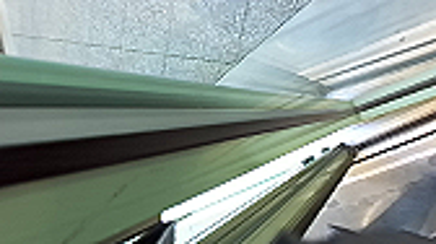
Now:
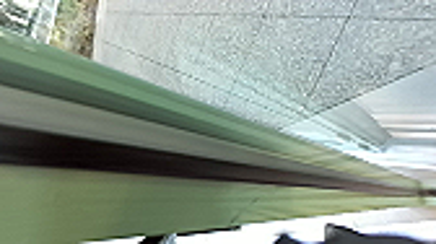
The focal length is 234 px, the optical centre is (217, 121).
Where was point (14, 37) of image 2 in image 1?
out of view
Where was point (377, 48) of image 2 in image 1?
out of view
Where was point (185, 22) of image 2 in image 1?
out of view
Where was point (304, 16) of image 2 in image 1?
out of view
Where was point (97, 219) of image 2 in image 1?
out of view
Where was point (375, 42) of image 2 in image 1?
out of view
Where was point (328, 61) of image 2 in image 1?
out of view
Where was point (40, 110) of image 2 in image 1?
out of view
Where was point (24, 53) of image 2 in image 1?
out of view
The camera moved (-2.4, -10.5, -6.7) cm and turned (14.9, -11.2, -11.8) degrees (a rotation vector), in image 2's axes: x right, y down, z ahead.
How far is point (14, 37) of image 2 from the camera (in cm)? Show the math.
Match in image 1: out of view, so can't triangulate
Depth by eye ≈ 12.2 cm
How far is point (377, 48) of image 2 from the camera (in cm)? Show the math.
Match in image 1: out of view, so can't triangulate
Depth by eye ≈ 90.9 cm
